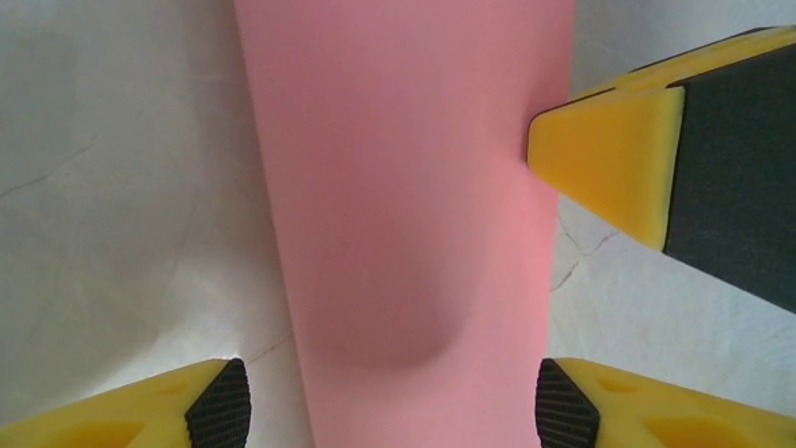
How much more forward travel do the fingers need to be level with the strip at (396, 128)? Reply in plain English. The approach depth from the fingertips to the strip at (396, 128) is about 4.9 centimetres.
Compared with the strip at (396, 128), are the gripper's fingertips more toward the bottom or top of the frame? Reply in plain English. The gripper's fingertips are closer to the bottom edge than the strip at (396, 128).
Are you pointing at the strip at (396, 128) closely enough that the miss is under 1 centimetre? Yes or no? No.
